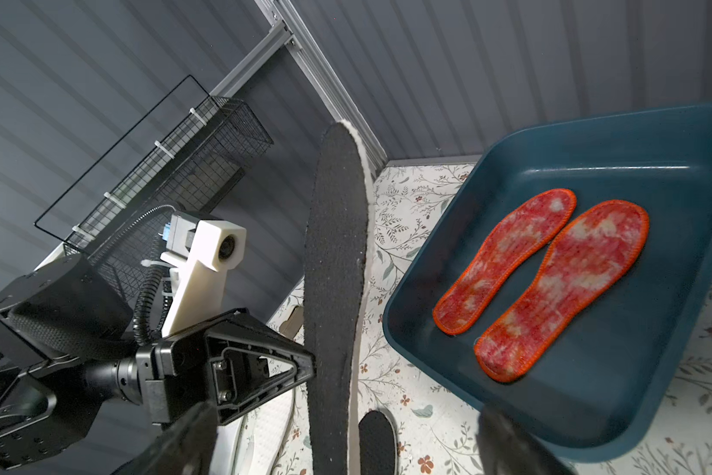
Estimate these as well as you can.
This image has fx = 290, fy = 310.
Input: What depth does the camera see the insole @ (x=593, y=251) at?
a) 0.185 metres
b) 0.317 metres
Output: b
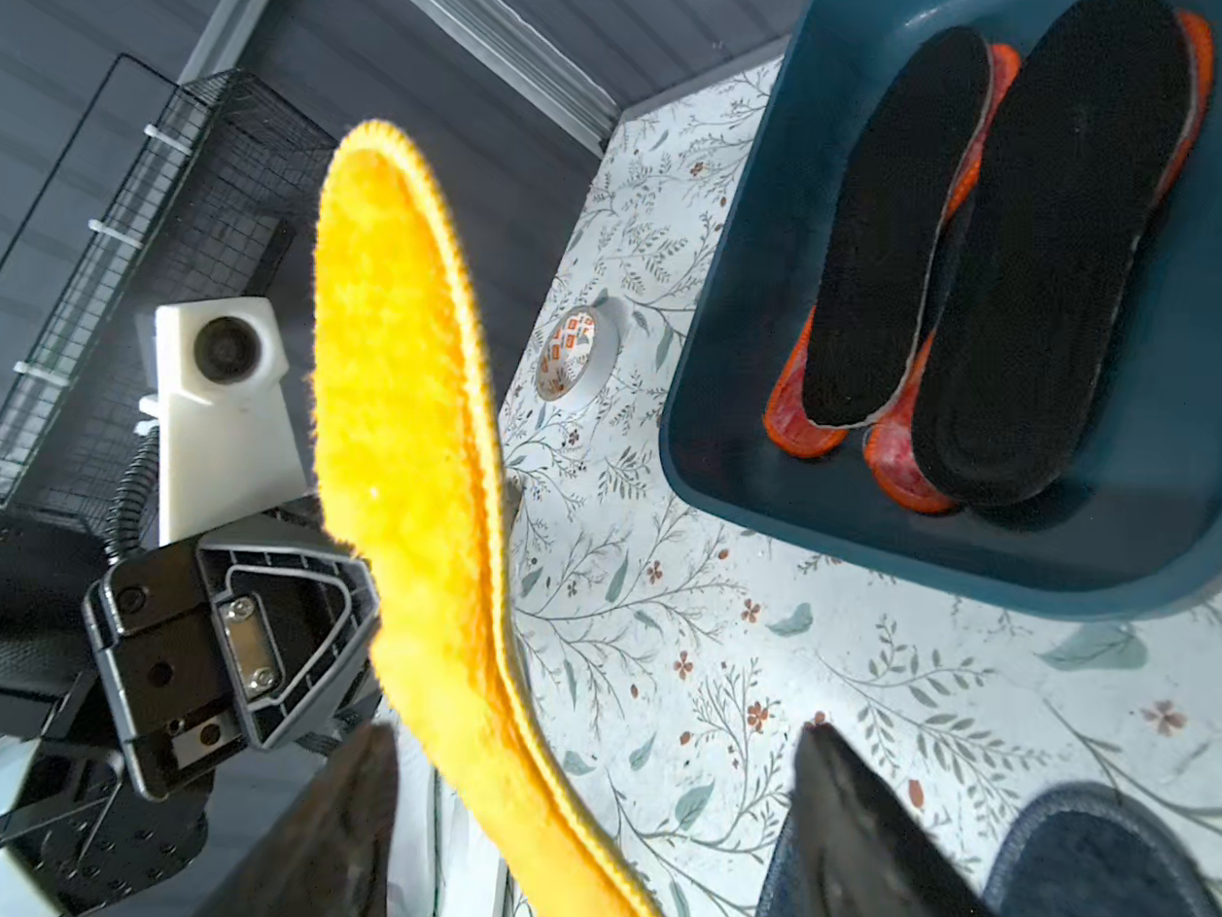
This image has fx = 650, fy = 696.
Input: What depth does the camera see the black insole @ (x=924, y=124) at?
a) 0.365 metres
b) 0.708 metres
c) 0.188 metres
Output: a
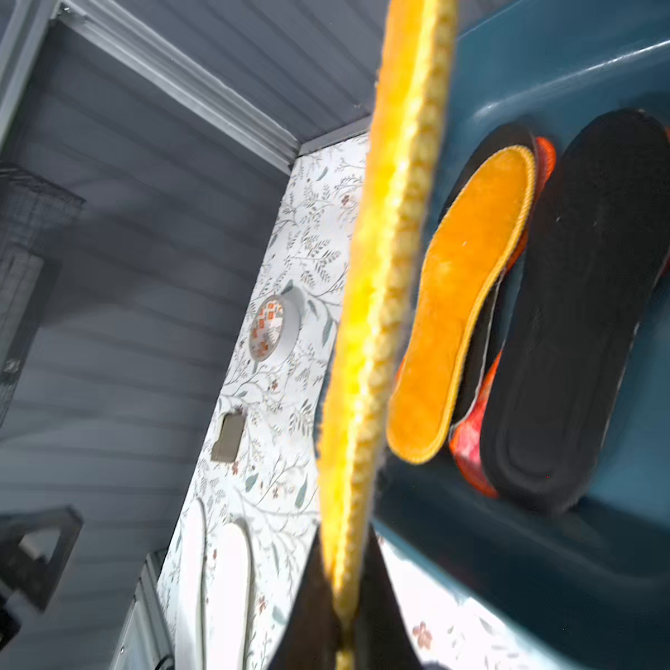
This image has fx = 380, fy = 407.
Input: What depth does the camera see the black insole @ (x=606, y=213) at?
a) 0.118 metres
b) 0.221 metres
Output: b
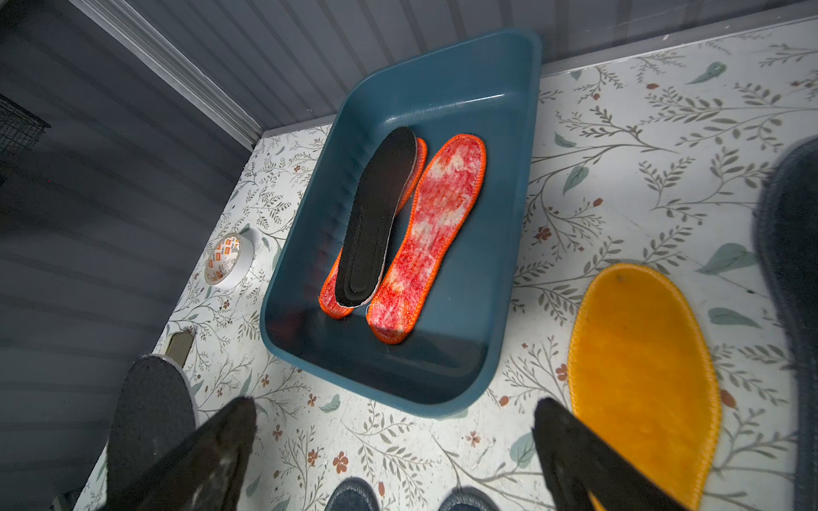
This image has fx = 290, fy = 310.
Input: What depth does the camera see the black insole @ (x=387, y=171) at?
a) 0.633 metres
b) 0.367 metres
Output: b
